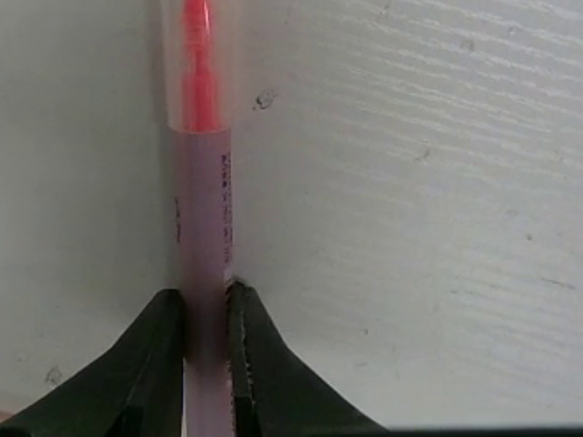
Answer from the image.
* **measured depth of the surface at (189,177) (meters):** 0.134
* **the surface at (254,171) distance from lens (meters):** 0.138
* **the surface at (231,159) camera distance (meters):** 0.137
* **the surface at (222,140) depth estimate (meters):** 0.133
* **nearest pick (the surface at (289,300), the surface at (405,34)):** surface at (405,34)
